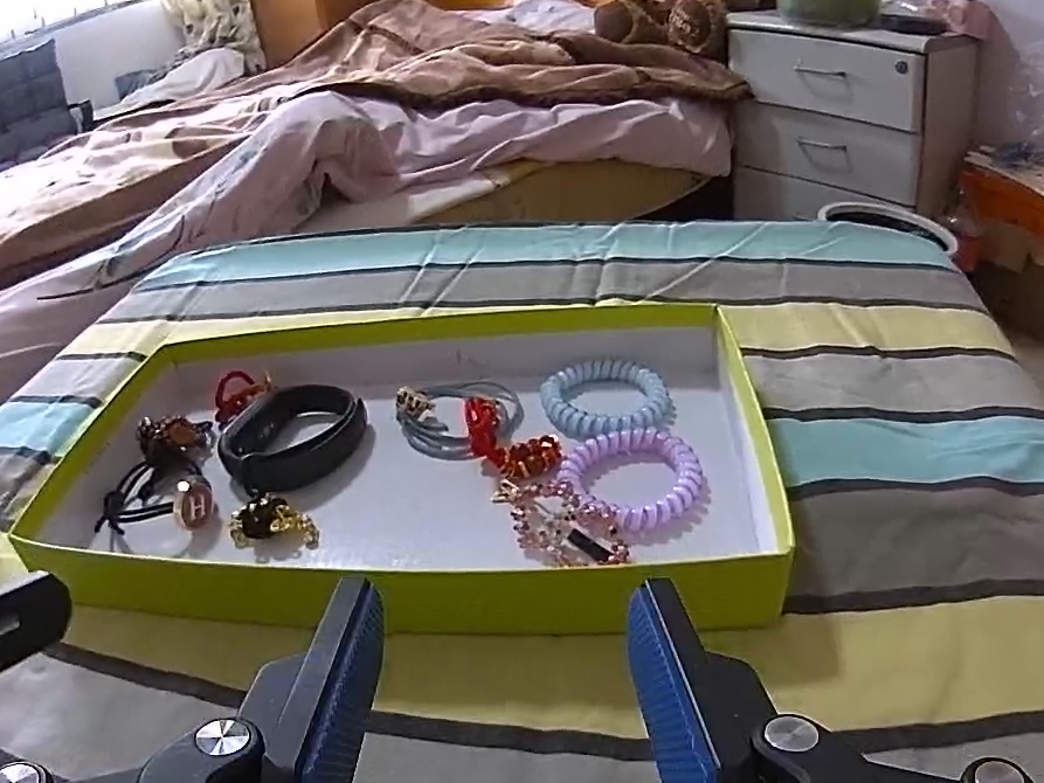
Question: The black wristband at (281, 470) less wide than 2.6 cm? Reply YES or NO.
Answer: NO

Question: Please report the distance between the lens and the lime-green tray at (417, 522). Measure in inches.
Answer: 10.3 in

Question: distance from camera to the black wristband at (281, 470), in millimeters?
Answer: 275 mm

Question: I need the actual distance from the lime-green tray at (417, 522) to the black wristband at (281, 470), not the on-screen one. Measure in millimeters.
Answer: 61 mm

